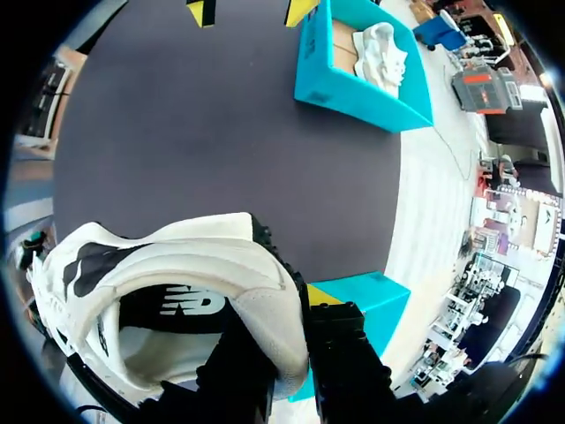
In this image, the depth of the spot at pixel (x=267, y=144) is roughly 0.33 m.
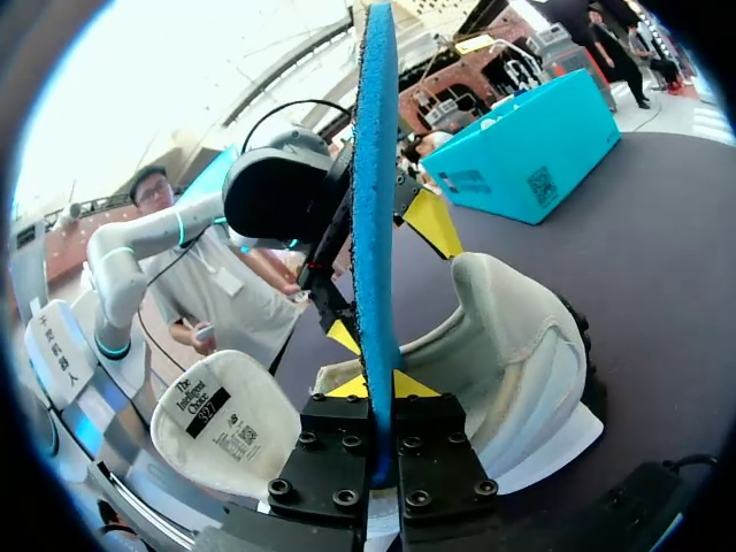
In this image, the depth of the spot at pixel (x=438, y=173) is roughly 0.48 m.
